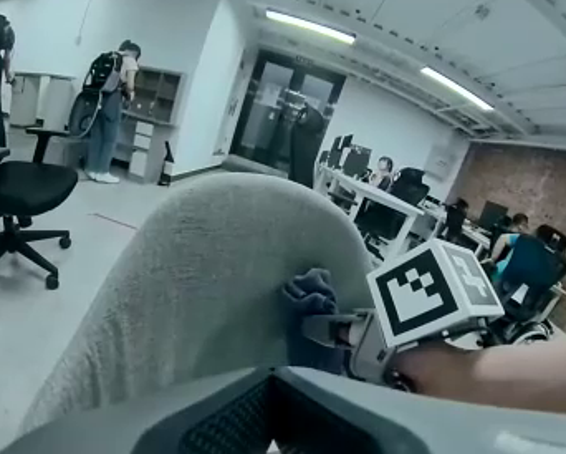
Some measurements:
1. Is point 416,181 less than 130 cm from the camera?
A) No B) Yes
A)
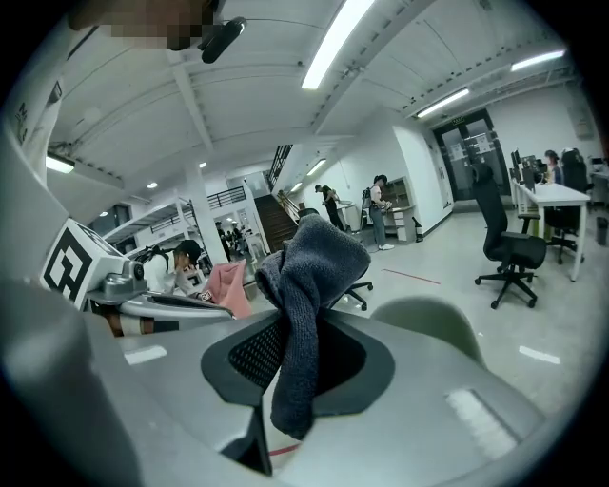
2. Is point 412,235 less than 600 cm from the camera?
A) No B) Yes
B)
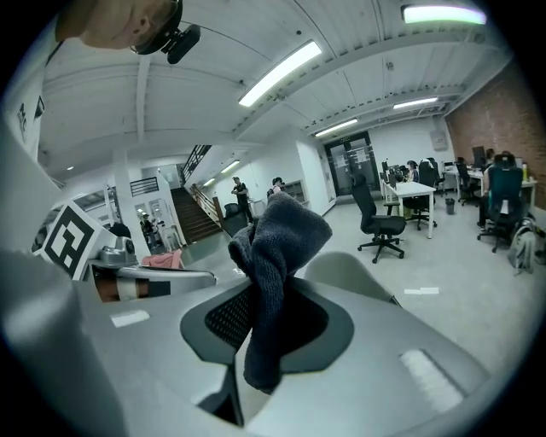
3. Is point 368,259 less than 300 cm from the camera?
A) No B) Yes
B)
